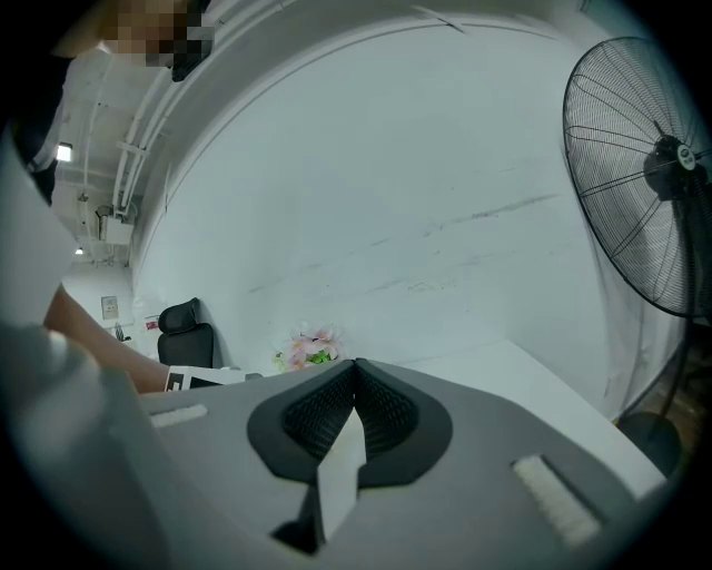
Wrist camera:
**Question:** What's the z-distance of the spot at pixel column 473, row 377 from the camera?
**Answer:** 34.7 centimeters.

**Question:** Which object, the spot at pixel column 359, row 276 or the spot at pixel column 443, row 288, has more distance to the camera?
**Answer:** The spot at pixel column 359, row 276.

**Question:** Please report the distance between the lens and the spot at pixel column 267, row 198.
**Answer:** 52.6 centimeters.

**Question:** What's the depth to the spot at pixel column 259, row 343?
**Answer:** 55.6 centimeters.

